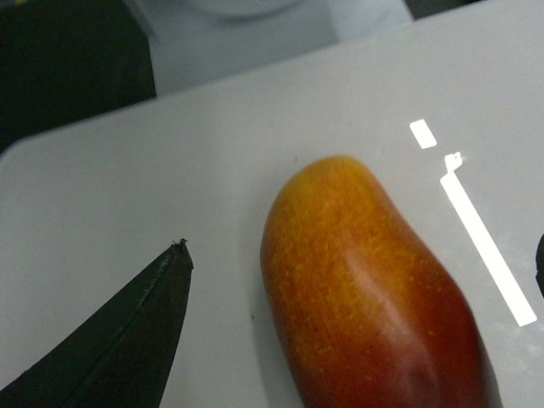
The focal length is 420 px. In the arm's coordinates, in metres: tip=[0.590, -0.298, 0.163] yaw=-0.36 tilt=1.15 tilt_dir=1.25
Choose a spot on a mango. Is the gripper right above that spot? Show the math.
Mango: at (377, 329)
Spot straight below the gripper: (364, 295)
Gap right in the image ≈ 0.004 m
Gap up in the image ≈ -0.009 m
Image right, in the arm's axes = (cos(yaw), sin(yaw)) = (cos(-0.36), sin(-0.36)) = (0.936, -0.352)
Image up, in the arm's axes = (-sin(yaw), cos(yaw)) = (0.352, 0.936)
Move = gap right · image right + gap up · image up = 0.004 · (0.936, -0.352) + (-0.009) · (0.352, 0.936) = (0.001, -0.010) m
New position = tip + move = (0.590, -0.298) + (0.001, -0.010) = (0.591, -0.308) m
Distance to move = √(0.001² + (-0.010)²) = 0.010 m
Lined up (within 0.02 m)? 0.010 < 0.02, so yes
